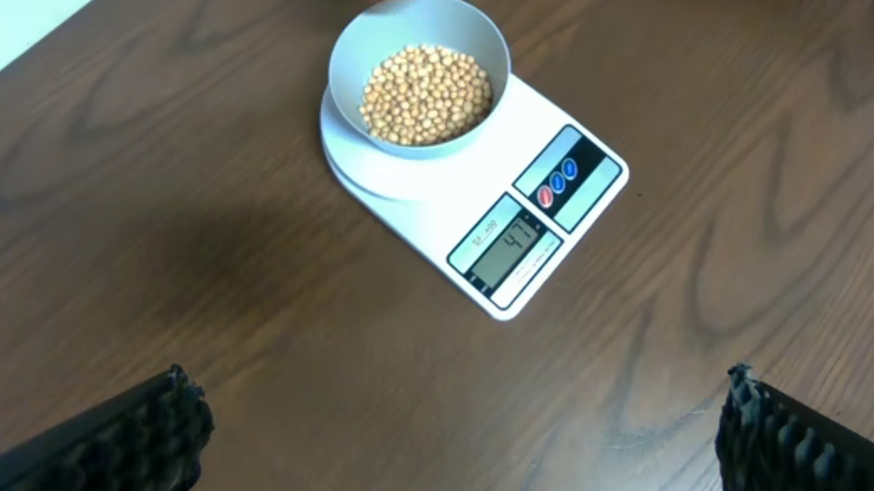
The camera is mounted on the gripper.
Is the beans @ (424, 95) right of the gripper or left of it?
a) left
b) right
a
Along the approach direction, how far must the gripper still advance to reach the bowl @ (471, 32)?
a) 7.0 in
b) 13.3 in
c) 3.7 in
b
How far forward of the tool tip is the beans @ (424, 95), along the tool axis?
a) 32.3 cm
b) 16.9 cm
a
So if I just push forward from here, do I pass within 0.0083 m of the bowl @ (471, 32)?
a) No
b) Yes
a
